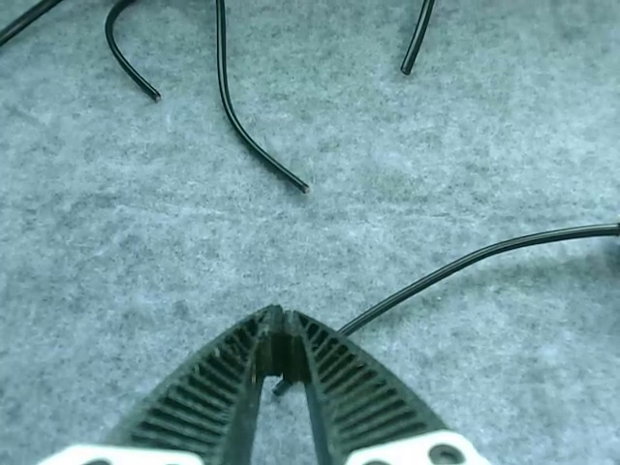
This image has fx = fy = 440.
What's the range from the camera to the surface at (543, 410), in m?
~0.138 meters
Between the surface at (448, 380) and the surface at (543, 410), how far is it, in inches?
~1.2 inches
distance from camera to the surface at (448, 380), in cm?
~14.3 centimeters
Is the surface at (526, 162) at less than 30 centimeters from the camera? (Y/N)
Y
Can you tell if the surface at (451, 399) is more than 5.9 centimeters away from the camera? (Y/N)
Y
